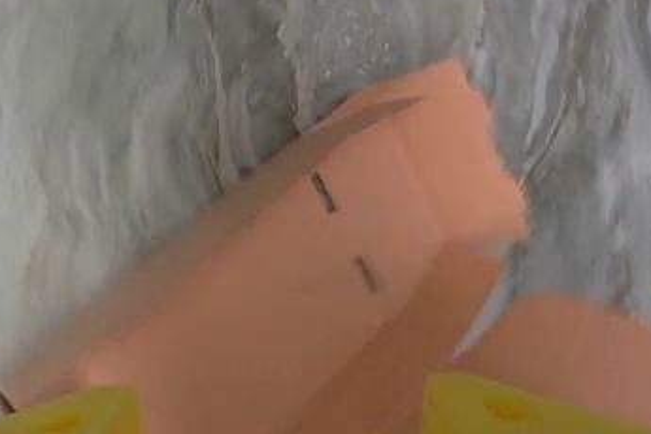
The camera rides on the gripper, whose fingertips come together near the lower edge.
To be in line with the paper box near (310, 285), the fingertips should slide 15 mm to the right.
Projected onto the approach axis, the distance from the fingertips to the paper box near (310, 285) comes to 188 mm.
